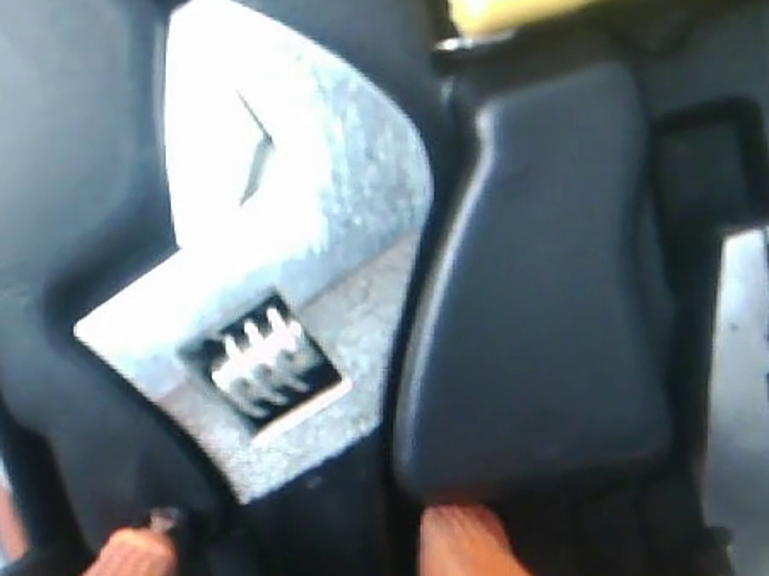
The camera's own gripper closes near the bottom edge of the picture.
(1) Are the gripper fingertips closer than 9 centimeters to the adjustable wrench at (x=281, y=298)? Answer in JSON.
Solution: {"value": true}
